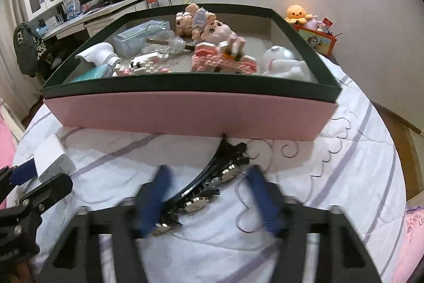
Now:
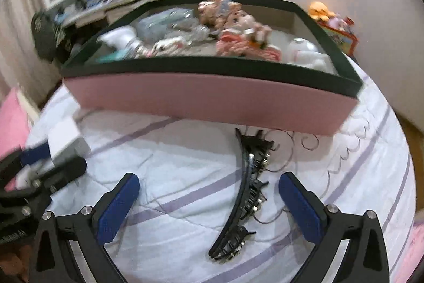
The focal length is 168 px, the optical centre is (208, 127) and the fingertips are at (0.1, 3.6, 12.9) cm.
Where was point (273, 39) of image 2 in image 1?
[249, 49]
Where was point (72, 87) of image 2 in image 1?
[53, 106]
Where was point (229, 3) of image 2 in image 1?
[205, 13]
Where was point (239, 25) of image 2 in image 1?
[215, 35]
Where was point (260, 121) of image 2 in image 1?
[239, 132]
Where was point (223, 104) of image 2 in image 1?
[201, 116]
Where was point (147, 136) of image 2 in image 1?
[130, 155]
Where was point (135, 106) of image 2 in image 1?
[115, 124]
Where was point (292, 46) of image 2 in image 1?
[268, 55]
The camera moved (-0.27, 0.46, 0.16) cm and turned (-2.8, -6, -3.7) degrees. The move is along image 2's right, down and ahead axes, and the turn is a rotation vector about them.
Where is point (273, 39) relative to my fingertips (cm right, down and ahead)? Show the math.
In image 1: (249, 49)
Lens distortion: too large to triangulate
Depth ≈ 21.1 cm
Right of the camera ≈ 9.8 cm
Down from the camera ≈ -13.1 cm
Offset = (right, down, depth) - fingertips = (9.8, -13.1, 21.1) - (0.1, 3.6, 12.9) = (9.7, -16.7, 8.2) cm
Between the fingers? no
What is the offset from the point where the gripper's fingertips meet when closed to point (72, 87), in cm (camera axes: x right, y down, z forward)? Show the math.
In image 1: (53, 106)
Lens distortion: too large to triangulate
Depth ≈ 12.9 cm
Right of the camera ≈ -14.3 cm
Down from the camera ≈ -4.2 cm
Offset = (right, down, depth) - fingertips = (-14.3, -4.2, 12.9) - (0.1, 3.6, 12.9) = (-14.4, -7.8, 0.0) cm
Between the fingers? no
